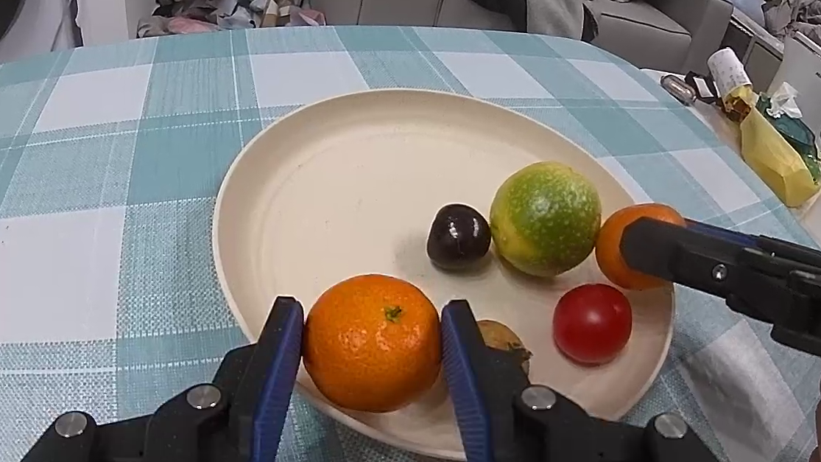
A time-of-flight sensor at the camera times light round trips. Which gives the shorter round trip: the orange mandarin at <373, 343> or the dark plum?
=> the orange mandarin
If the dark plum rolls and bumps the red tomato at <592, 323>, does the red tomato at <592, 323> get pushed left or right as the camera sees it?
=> right
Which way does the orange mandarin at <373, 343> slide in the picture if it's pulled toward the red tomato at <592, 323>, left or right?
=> right
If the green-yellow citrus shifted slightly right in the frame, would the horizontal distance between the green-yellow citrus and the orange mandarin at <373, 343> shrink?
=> no
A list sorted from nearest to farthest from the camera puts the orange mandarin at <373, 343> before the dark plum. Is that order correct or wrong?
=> correct
